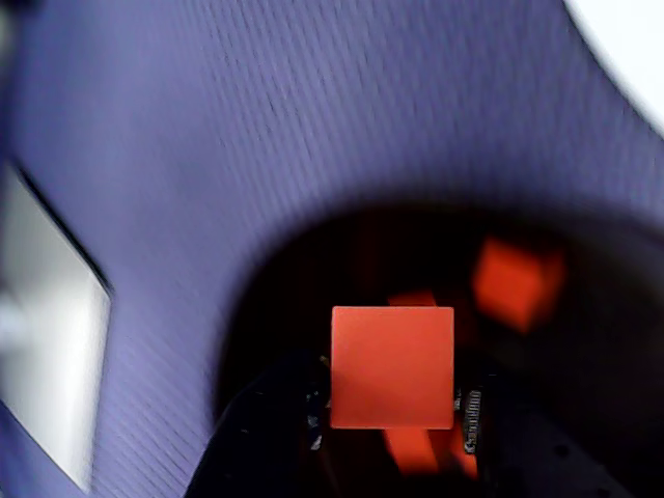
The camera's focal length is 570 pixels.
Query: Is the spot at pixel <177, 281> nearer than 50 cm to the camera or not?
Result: Yes
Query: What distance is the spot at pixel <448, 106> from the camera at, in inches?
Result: 7.2 in
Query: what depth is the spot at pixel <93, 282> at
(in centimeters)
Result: 26.7 cm
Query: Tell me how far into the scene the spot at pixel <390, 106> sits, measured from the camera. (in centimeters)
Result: 19.3 cm
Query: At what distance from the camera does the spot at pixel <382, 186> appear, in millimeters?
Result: 200 mm
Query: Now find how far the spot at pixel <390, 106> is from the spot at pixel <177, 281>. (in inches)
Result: 5.0 in
